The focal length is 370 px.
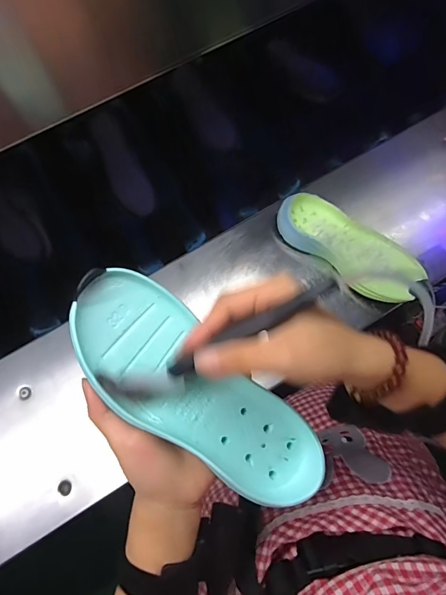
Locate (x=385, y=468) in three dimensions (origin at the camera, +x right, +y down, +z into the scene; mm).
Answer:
(178, 188, 412)

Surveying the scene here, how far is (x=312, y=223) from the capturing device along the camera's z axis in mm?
571

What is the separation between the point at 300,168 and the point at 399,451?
0.512 meters

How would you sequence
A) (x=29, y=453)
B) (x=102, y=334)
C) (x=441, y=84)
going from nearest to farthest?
(x=102, y=334) → (x=29, y=453) → (x=441, y=84)

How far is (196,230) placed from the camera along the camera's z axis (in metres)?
0.643

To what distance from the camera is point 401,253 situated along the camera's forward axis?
1.777 ft

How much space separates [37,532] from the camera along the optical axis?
0.470m

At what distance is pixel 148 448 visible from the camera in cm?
26.8

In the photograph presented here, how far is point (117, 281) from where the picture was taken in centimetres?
27.1

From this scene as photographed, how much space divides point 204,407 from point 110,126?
0.534 metres

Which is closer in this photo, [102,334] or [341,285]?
[102,334]

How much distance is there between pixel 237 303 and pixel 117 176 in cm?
49.3

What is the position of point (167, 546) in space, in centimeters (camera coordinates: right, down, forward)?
(-4.0, 18.2, 27.4)

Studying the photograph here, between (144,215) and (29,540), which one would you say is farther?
(144,215)

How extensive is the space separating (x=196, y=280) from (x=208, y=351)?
34.3 centimetres

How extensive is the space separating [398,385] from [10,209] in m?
0.622

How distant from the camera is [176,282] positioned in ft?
1.849

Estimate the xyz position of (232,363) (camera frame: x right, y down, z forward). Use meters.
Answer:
(0.006, 0.040, 0.227)

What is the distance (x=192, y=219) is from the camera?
2.123 ft

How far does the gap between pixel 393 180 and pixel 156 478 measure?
0.591 m

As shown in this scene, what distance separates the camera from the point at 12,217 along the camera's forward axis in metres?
0.610

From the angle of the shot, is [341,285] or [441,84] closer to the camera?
[341,285]

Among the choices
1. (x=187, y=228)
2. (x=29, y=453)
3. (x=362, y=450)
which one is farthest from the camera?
(x=187, y=228)
